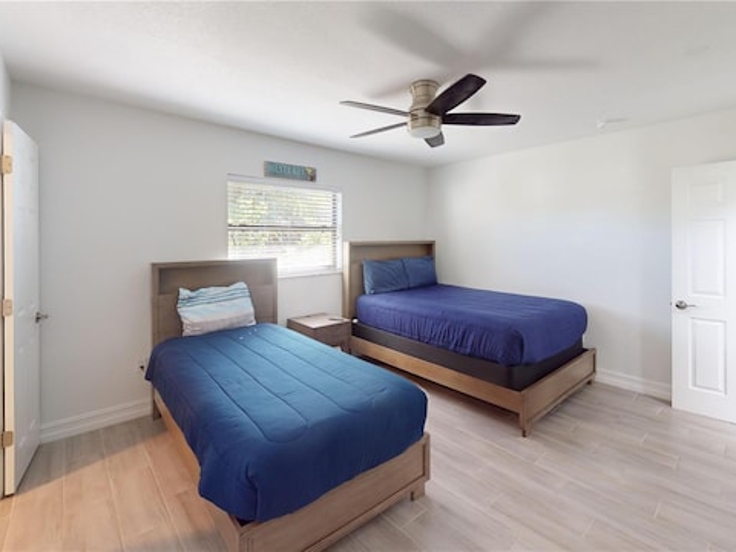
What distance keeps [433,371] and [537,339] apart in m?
0.94

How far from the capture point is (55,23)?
1964mm

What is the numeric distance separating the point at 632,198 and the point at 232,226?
12.4ft

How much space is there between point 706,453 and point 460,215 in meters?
3.41

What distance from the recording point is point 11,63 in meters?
2.37

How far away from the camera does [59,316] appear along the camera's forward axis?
2836 mm

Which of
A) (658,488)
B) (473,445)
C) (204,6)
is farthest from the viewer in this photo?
(473,445)

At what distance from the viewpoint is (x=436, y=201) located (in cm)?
544

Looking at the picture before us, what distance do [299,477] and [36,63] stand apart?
282 centimetres

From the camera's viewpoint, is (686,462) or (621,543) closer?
(621,543)

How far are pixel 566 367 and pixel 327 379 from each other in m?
2.23

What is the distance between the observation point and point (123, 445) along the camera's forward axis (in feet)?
8.98

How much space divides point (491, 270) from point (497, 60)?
2.91 meters

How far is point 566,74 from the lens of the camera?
2.45m

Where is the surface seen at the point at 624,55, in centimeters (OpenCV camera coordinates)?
(148, -127, 222)

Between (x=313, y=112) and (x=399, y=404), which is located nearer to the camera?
(x=399, y=404)

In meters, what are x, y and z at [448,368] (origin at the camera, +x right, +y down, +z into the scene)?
(0.69, 0.79, 3.32)

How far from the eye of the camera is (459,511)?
205 centimetres

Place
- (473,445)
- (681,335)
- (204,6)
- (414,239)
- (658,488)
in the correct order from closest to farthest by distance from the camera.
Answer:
(204,6), (658,488), (473,445), (681,335), (414,239)

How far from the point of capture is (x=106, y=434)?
2.89 metres

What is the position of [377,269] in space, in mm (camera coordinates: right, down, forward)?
(121, -82, 4565)

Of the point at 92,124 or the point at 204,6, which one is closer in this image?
the point at 204,6

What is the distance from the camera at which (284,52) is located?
221 cm
